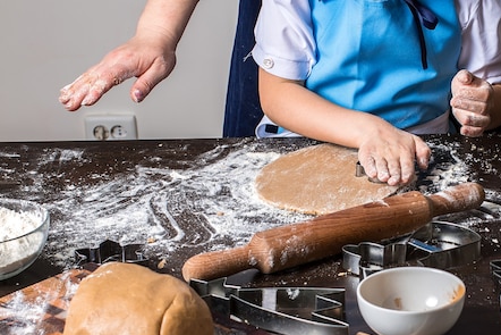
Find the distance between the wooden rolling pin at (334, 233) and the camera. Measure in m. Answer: approximately 1.748 meters
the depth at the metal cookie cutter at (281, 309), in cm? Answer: approximately 160.8 centimeters
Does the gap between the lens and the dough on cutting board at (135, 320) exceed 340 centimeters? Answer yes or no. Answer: no
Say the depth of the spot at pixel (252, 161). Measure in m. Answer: approximately 2.182 meters
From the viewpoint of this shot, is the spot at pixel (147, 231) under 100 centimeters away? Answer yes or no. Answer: no
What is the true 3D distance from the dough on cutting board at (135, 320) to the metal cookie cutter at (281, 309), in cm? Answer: approximately 23.9 centimeters
